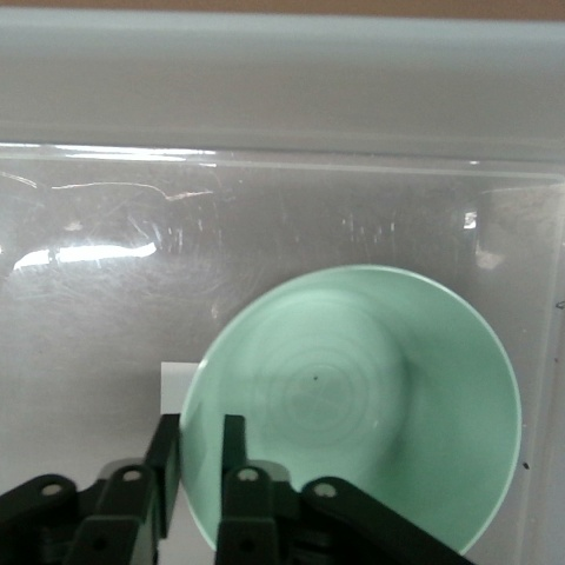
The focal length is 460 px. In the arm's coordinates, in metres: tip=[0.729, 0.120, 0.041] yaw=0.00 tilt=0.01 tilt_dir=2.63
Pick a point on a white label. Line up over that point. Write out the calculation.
White label: at (177, 379)
Spot straight below the gripper: (201, 460)
Gap right in the image ≈ -0.013 m
Gap up in the image ≈ 0.017 m
Image right, in the arm's axes = (cos(yaw), sin(yaw)) = (cos(0.00), sin(0.00)) = (1.000, 0.000)
Image up, in the arm's axes = (-sin(yaw), cos(yaw)) = (0.000, 1.000)
Move = gap right × image right + gap up × image up = -0.013 × (1.000, 0.000) + 0.017 × (0.000, 1.000) = (-0.013, 0.017) m
Target = tip + move = (0.729, 0.120) + (-0.013, 0.017) = (0.716, 0.137) m
Length of the move = √((-0.013)² + 0.017²) = 0.021 m
Lined up to begin with (within 0.02 m)? 0.021 ≥ 0.02, so no
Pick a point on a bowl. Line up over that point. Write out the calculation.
Bowl: at (367, 401)
Spot straight below the gripper: (201, 460)
Gap right in the image ≈ 0.073 m
Gap up in the image ≈ 0.005 m
Image right, in the arm's axes = (cos(yaw), sin(yaw)) = (cos(0.00), sin(0.00)) = (1.000, 0.000)
Image up, in the arm's axes = (-sin(yaw), cos(yaw)) = (0.000, 1.000)
Move = gap right × image right + gap up × image up = 0.073 × (1.000, 0.000) + 0.005 × (0.000, 1.000) = (0.073, 0.005) m
Target = tip + move = (0.729, 0.120) + (0.073, 0.005) = (0.802, 0.125) m
Length of the move = √(0.073² + 0.005²) = 0.073 m
Lined up to begin with (within 0.02 m)? 0.073 ≥ 0.02, so no
